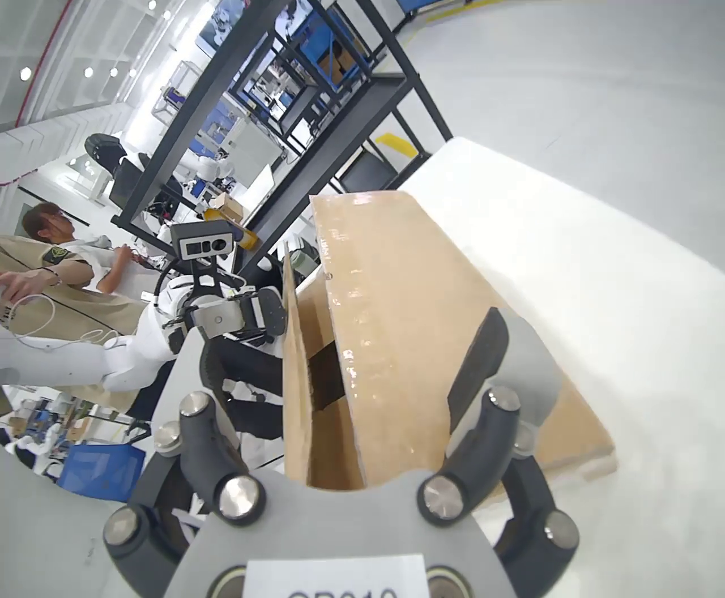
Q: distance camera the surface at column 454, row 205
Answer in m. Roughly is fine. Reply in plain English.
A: The surface at column 454, row 205 has a depth from the camera of 0.50 metres.
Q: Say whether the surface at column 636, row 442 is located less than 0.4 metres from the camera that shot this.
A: yes
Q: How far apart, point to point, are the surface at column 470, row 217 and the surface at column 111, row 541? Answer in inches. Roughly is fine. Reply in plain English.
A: The estimated distance from the surface at column 111, row 541 to the surface at column 470, row 217 is 20 inches.
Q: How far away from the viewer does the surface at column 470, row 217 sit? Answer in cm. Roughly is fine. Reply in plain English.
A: The range from the camera to the surface at column 470, row 217 is 46 centimetres.
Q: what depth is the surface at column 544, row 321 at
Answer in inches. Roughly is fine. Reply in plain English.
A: The camera is separated from the surface at column 544, row 321 by 12 inches.
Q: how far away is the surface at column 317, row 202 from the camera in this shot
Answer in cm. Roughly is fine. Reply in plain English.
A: Relative to the camera, the surface at column 317, row 202 sits at a depth of 33 centimetres.
